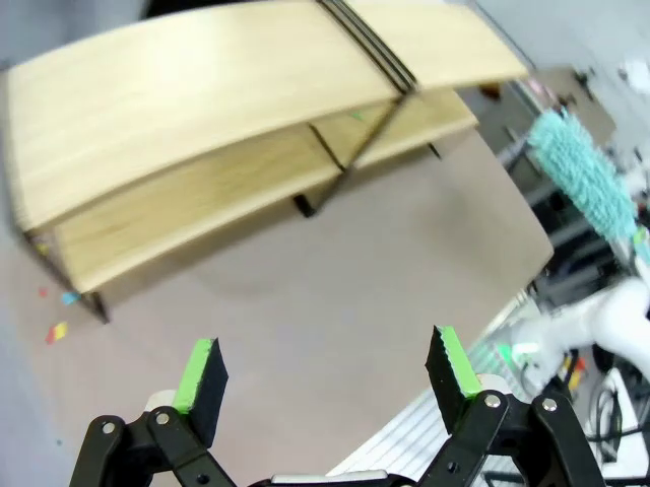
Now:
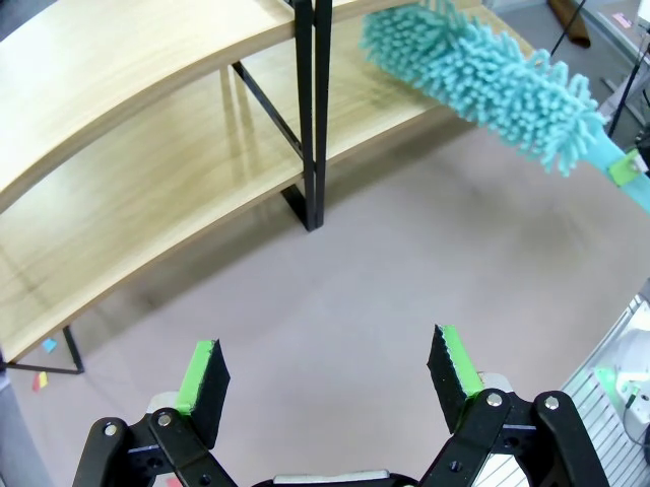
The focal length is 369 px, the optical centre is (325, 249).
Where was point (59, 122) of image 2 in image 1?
[276, 109]
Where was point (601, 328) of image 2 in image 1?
[501, 306]
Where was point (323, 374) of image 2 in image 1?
[318, 322]
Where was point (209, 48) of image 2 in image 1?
[358, 97]
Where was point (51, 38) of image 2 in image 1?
[231, 41]
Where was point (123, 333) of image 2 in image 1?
[153, 287]
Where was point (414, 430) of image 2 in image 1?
[382, 365]
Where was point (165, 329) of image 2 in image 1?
[193, 284]
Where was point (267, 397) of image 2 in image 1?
[278, 338]
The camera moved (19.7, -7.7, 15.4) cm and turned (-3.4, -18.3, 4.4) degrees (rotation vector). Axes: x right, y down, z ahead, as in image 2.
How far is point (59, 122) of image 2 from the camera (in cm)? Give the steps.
Match in image 1: (276, 109)
Lens distortion: too large to triangulate
Estimated depth: about 16.1 cm
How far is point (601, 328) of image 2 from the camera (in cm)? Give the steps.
Match in image 1: (501, 306)
Lens distortion: too large to triangulate
Estimated depth: about 46.6 cm
